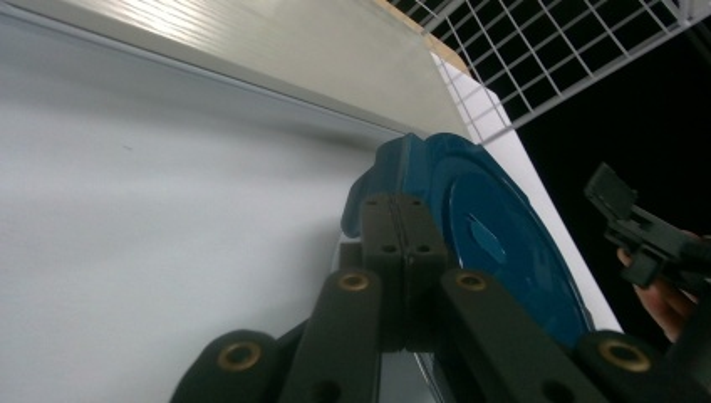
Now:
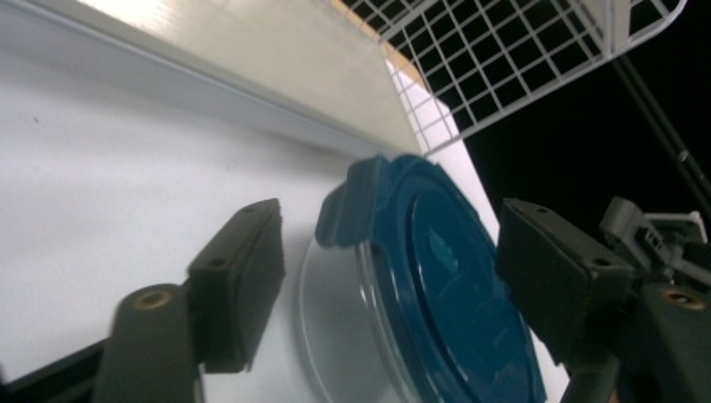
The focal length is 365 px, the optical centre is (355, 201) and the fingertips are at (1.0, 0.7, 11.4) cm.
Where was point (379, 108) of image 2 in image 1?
[427, 101]
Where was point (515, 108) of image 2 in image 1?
[576, 90]
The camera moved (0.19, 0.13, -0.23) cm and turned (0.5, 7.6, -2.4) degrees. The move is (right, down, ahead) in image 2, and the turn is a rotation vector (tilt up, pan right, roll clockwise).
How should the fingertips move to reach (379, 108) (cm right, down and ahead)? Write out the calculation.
In image 1: (427, 101)
Lens distortion: small
Corrected for the turn = (427, 101) rotated by (-0.5, -7.6, 2.4) degrees = (382, 108)
Parallax in x = 382 - 379 = 3 px, too small to triangulate
Depth by eye ~ 33.3 cm
Right of the camera = (x - centre x) * depth / focal length = (379 - 355) * 33.3 / 365 = 2.2 cm
Down from the camera = (y - centre y) * depth / focal length = (108 - 201) * 33.3 / 365 = -8.5 cm
From the fingertips = (right, down, depth) - fingertips = (2.2, -8.5, 33.3) - (1.0, 0.7, 11.4) = (1.2, -9.2, 21.9) cm
Would the fingertips close on that exact spot? no
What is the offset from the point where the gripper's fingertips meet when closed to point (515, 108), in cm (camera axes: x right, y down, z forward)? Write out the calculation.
In image 1: (576, 90)
Lens distortion: small
Corrected for the turn = (576, 90) rotated by (-0.5, -7.6, 2.4) degrees = (518, 109)
Parallax in x = 518 - 515 = 3 px, too small to triangulate
Depth by eye ~ 32.7 cm
Right of the camera = (x - centre x) * depth / focal length = (515 - 355) * 32.7 / 365 = 14.3 cm
Down from the camera = (y - centre y) * depth / focal length = (108 - 201) * 32.7 / 365 = -8.3 cm
From the fingertips = (right, down, depth) - fingertips = (14.3, -8.3, 32.7) - (1.0, 0.7, 11.4) = (13.3, -9.0, 21.3) cm
Would the fingertips close on that exact spot? no
